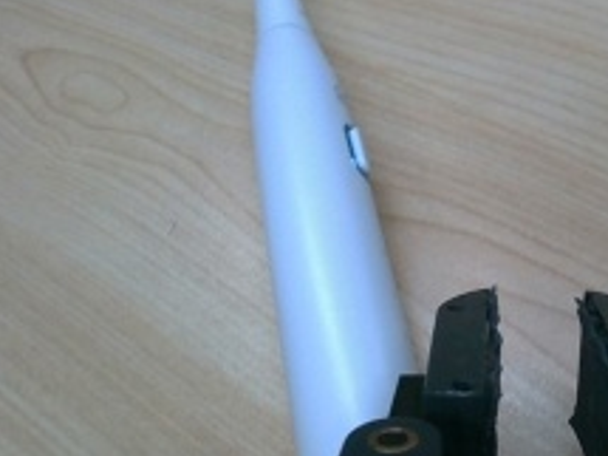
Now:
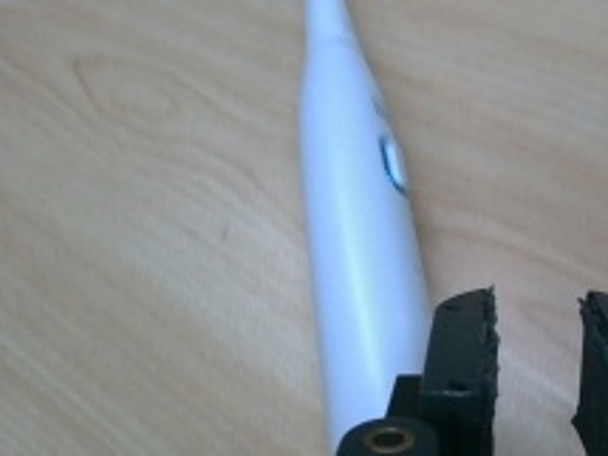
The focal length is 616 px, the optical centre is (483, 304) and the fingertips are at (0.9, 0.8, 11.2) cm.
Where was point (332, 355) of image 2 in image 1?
[295, 351]
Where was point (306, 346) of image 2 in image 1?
[257, 340]
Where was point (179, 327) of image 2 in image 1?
[124, 322]
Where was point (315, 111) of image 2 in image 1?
[268, 98]
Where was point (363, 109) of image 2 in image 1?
[318, 95]
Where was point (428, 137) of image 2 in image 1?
[385, 124]
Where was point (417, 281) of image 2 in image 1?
[383, 272]
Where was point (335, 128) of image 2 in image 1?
[289, 116]
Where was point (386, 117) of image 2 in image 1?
[343, 103]
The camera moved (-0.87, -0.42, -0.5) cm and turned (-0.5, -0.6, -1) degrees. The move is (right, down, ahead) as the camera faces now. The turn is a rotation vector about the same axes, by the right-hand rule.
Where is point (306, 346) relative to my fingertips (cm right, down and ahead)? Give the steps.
Match in image 1: (257, 340)
Lens distortion: small
Corrected for the turn = (257, 340) rotated by (0.5, 0.6, 1) degrees = (264, 331)
Parallax in x = 264 - 306 = -42 px
Pixels from centre = 264 - 483 = -219 px
Depth = (focal length * move right - pixels from centre * move ahead) / parallax = (616 * (-0.87) - (-219) * (-0.5)) / (-42) = (-535.92 - 109.5) / (-42) = -645.42 / (-42) = 15.4 cm
Right of the camera = (x - centre x) * depth / focal length = (306 - 483) * 15.4 / 616 = -4.4 cm
Down from the camera = (y - centre y) * depth / focal length = (346 - 304) * 15.4 / 616 = 1.1 cm
Offset = (right, down, depth) - fingertips = (-4.4, 1.1, 15.4) - (0.9, 0.8, 11.2) = (-5.3, 0.3, 4.2) cm
Would closing now pinch that exact spot? no
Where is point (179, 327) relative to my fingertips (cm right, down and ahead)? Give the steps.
Match in image 1: (124, 322)
Lens distortion: small
Corrected for the turn = (124, 322) rotated by (0.5, 0.6, 1) degrees = (132, 310)
Parallax in x = 132 - 179 = -47 px
Pixels from centre = 132 - 483 = -351 px
Depth = (focal length * move right - pixels from centre * move ahead) / parallax = (616 * (-0.87) - (-351) * (-0.5)) / (-47) = (-535.92 - 175.5) / (-47) = -711.42 / (-47) = 15.1 cm
Right of the camera = (x - centre x) * depth / focal length = (179 - 483) * 15.1 / 616 = -7.5 cm
Down from the camera = (y - centre y) * depth / focal length = (327 - 304) * 15.1 / 616 = 0.6 cm
Offset = (right, down, depth) - fingertips = (-7.5, 0.6, 15.1) - (0.9, 0.8, 11.2) = (-8.4, -0.2, 3.9) cm
Would closing now pinch that exact spot? no
